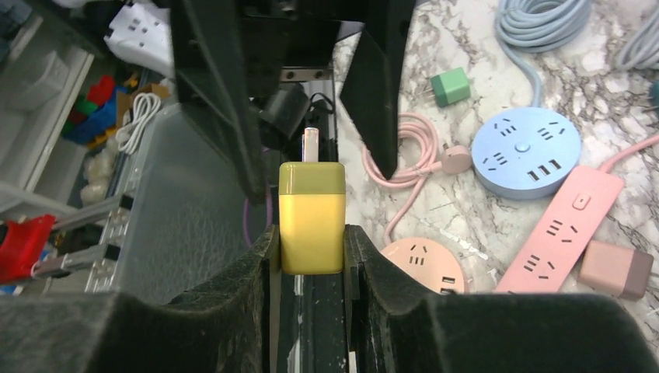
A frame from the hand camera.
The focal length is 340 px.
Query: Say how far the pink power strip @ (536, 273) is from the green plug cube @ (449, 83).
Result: Around 0.270 metres
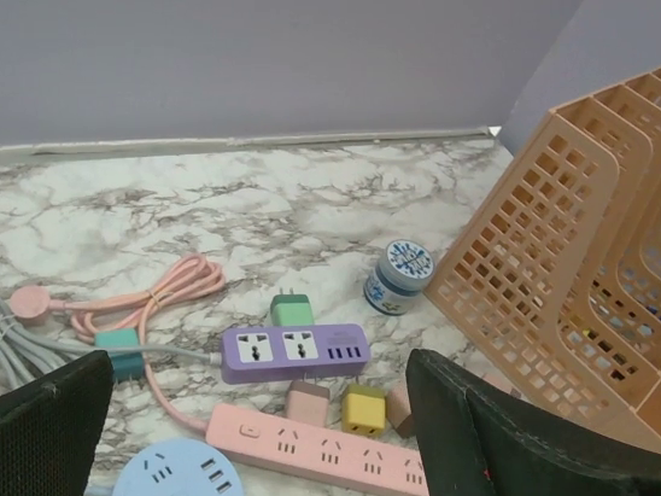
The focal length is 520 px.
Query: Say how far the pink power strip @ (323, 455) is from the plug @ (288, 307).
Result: Around 0.170 metres
